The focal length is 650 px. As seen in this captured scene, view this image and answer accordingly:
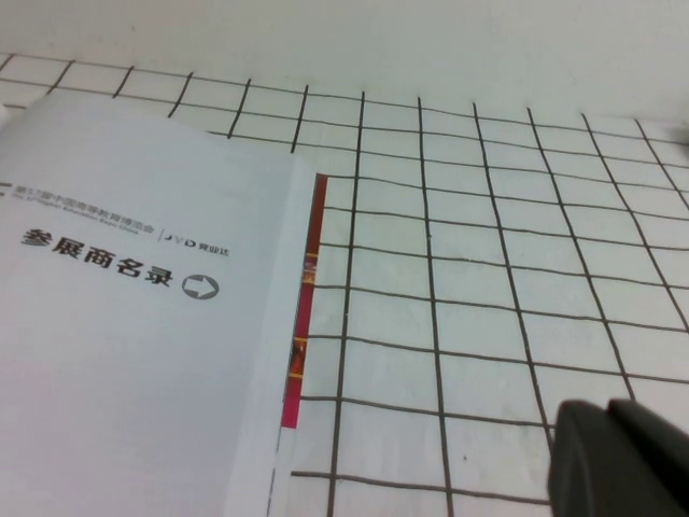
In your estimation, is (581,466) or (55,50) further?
(55,50)

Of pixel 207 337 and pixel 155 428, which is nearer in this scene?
pixel 155 428

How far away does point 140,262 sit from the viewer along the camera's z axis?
0.341 metres

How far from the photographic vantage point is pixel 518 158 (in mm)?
507

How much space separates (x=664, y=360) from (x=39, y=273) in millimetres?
328

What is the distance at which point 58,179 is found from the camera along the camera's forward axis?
1.260ft

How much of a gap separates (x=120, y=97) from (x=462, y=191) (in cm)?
27.2

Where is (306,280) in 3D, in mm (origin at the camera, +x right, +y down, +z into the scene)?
(-20, 4, 366)

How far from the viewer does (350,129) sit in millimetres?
510

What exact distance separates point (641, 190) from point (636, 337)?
17.1cm

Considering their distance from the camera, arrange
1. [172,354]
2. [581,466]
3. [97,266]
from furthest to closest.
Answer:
[97,266], [172,354], [581,466]

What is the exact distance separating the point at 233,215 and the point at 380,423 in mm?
157

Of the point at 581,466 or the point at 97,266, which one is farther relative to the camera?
the point at 97,266

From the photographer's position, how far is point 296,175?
43.8 centimetres

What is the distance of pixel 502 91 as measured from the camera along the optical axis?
55.9cm

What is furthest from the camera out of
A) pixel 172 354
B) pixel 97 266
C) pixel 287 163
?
pixel 287 163

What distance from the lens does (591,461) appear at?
3.68 inches

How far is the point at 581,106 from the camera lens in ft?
1.861

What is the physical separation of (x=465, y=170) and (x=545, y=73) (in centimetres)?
13.4

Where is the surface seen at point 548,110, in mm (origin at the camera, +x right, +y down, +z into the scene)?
(179, -141, 572)

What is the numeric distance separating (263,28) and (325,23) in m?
0.051

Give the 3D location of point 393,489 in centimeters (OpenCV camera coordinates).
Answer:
(2.1, 9.1, 27.4)

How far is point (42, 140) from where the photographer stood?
41.5 centimetres
